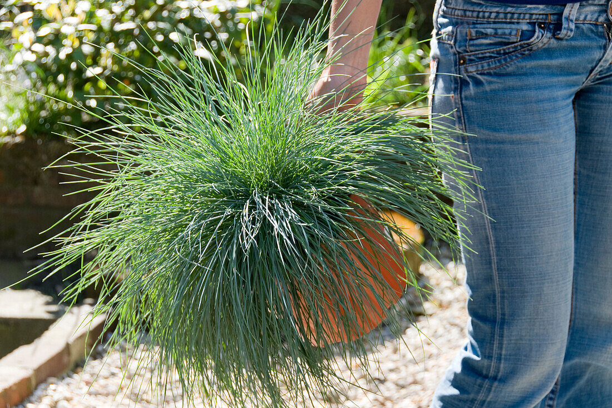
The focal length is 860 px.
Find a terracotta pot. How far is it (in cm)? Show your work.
Pixel: (369, 302)
Edges: (332, 342), (400, 216)
Span in pixels = sqrt((400 - 332)**2 + (342 - 216)**2) = 143 px
True span ~ 18.5 cm
Depth = focal length * true span / span in pixels = 860 * 18.5 / 143 = 111.3 cm
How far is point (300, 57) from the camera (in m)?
1.14
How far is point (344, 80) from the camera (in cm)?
116.9
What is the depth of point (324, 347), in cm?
109.4
